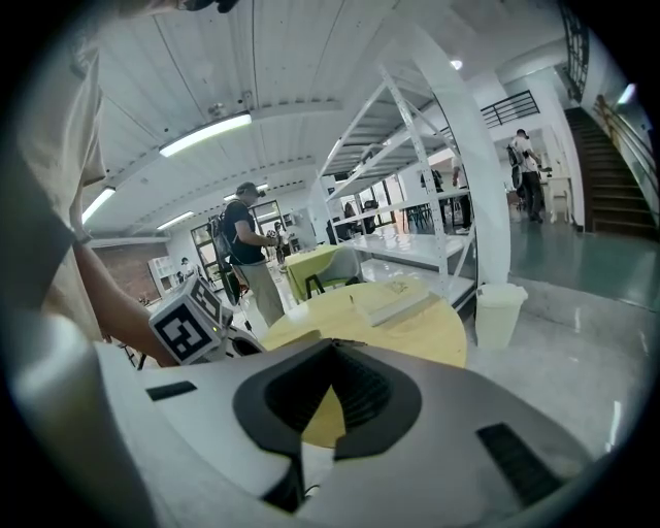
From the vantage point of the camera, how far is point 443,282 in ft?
3.05

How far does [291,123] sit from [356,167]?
139.3 centimetres

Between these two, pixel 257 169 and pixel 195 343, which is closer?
pixel 195 343

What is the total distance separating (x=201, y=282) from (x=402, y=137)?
122.2cm

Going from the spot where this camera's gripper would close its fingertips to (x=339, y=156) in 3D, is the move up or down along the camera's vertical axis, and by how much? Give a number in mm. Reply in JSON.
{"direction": "up", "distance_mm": 1418}

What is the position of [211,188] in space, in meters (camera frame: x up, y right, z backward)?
(1.790, -2.938, -3.088)

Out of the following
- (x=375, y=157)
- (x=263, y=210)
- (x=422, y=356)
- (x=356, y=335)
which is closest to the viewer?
(x=422, y=356)

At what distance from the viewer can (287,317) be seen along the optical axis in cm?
59.8

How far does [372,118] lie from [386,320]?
1.61 metres

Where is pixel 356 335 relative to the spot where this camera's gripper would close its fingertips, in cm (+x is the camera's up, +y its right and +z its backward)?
(-15.3, 7.7, -29.0)

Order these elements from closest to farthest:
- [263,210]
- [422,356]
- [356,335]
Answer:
[422,356] < [356,335] < [263,210]

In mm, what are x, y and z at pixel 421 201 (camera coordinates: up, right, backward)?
(382, 589, -889)

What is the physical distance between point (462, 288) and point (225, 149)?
392.1 centimetres

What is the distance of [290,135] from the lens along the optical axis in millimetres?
2481

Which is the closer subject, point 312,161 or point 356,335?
point 356,335

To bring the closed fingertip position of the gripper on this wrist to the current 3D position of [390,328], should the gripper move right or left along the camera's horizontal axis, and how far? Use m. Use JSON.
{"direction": "right", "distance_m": 0.167}

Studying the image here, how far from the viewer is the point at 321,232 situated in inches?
210.76

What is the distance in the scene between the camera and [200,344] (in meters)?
0.13

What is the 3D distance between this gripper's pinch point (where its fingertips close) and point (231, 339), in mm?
178

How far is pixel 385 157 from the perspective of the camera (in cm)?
106.6

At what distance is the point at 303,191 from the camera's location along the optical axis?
5101mm

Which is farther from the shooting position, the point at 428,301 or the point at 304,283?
the point at 304,283

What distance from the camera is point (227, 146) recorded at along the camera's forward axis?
2.06 meters

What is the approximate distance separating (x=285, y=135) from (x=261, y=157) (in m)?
0.82

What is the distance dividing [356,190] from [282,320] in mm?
2314

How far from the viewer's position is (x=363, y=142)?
1.58 m

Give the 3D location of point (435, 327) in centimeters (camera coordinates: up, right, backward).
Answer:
(-16.6, 26.1, -32.4)
